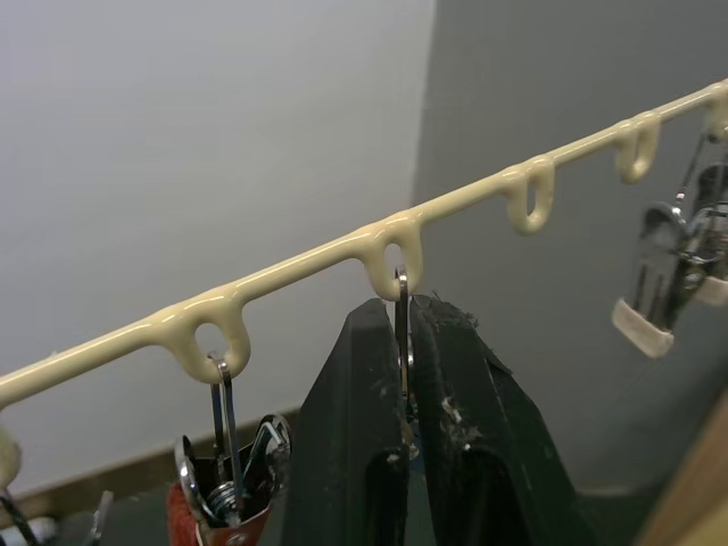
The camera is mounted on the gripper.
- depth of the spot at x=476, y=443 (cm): 6.0
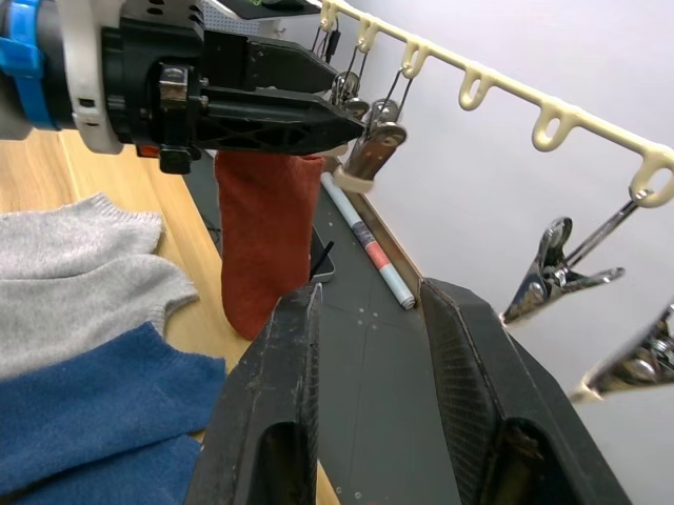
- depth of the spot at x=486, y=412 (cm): 6.2
